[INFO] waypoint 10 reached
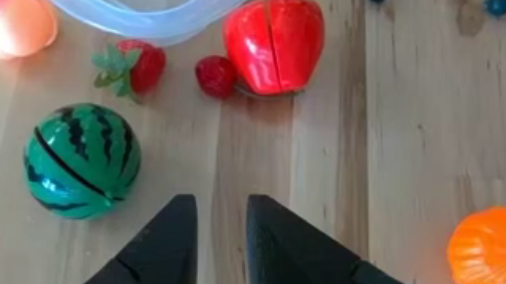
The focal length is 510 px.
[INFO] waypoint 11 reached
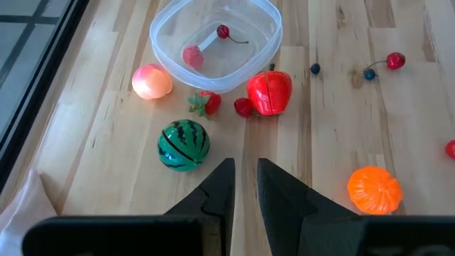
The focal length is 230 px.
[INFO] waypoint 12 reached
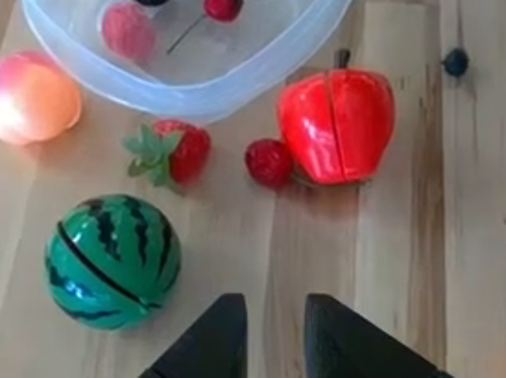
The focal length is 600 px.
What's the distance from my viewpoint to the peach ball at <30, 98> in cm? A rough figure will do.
Approximately 31 cm.
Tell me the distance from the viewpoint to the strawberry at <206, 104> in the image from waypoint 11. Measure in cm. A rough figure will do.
Approximately 31 cm.
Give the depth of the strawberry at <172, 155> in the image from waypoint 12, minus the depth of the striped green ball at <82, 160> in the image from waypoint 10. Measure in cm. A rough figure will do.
6 cm.
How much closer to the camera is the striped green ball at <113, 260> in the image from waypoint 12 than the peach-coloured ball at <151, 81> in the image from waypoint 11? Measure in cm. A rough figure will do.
6 cm.
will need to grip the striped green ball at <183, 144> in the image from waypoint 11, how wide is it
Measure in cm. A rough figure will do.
Approximately 6 cm.
